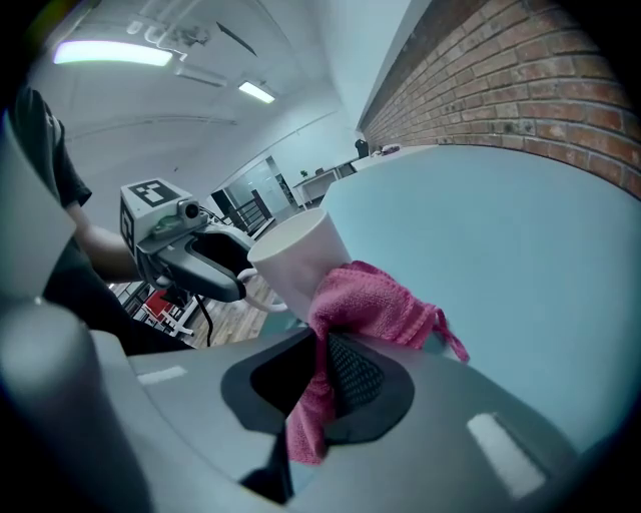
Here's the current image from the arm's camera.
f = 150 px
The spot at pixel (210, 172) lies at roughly three thousand five hundred one millimetres from the camera.
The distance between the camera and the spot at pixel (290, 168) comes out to three thousand nine hundred eighty-eight millimetres.
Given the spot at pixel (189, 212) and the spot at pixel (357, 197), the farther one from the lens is the spot at pixel (357, 197).
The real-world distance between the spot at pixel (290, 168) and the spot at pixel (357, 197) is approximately four thousand three hundred thirty-nine millimetres.
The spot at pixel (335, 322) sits ninety-nine millimetres from the camera.
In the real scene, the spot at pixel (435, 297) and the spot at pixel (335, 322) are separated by ninety-four millimetres, point to point.
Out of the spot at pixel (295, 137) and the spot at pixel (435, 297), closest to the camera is the spot at pixel (435, 297).
